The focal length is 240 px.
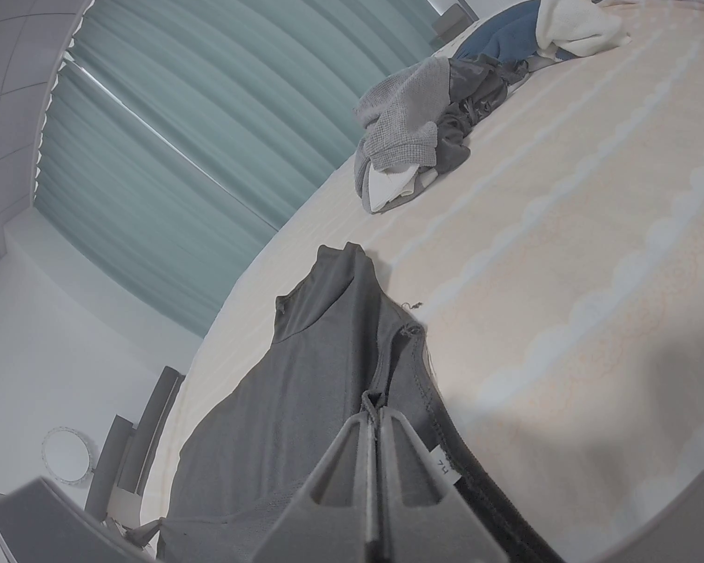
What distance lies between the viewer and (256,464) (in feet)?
0.620

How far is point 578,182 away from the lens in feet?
0.375

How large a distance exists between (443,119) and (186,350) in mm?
2893

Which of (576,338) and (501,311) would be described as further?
(501,311)

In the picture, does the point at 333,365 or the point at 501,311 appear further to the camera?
the point at 333,365

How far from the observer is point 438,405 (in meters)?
0.112

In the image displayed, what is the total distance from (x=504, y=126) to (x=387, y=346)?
0.286 m

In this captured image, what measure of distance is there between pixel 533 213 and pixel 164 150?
207.7 cm

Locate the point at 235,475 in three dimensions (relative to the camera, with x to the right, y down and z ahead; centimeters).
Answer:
(-13.1, 20.8, 20.3)

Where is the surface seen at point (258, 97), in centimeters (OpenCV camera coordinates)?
(-57.7, -109.3, 119.1)

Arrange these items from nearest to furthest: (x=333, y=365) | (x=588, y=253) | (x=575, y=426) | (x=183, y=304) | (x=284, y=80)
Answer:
1. (x=575, y=426)
2. (x=588, y=253)
3. (x=333, y=365)
4. (x=284, y=80)
5. (x=183, y=304)

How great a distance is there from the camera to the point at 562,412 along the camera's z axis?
0.068 meters

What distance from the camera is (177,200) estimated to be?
5.138ft

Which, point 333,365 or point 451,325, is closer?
point 451,325

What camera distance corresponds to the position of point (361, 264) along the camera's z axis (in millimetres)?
223

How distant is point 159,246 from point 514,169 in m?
2.453

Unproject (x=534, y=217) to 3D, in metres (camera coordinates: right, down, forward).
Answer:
(0.121, -0.044, 0.131)

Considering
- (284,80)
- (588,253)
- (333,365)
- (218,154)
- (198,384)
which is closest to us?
(588,253)

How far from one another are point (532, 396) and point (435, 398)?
5.0cm

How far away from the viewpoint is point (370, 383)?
0.501 feet

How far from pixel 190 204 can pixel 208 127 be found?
586 millimetres

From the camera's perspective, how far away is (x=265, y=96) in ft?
3.905

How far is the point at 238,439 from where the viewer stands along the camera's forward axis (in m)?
0.243
